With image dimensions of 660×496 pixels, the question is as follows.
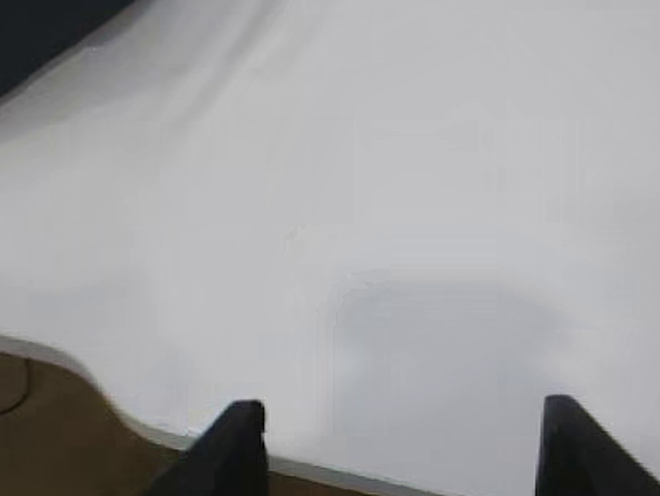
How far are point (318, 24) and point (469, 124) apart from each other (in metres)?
0.113

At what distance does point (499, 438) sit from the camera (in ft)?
1.038

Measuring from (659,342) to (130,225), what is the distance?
0.797 ft

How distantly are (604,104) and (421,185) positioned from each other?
0.381ft

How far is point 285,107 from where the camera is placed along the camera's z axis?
17.06 inches

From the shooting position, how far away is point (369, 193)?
0.395 m

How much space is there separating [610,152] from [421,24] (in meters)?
0.137

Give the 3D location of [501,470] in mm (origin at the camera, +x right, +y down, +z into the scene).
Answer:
(66, 86, 309)

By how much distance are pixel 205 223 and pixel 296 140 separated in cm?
6.7

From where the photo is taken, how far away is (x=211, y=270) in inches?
14.61

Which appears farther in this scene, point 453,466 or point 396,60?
point 396,60

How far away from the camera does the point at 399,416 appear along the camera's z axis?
0.324m

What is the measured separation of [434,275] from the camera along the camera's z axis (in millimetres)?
365

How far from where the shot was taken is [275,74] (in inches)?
17.66

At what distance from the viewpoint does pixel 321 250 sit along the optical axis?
376 mm

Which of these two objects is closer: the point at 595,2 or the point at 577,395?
the point at 577,395

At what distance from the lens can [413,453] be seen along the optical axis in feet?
1.032

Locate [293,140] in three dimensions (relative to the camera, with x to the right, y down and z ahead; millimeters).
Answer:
(-18, -54, 418)

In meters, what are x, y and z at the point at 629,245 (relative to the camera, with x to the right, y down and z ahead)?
(0.140, -0.001, 0.372)

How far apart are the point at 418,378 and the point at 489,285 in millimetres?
58
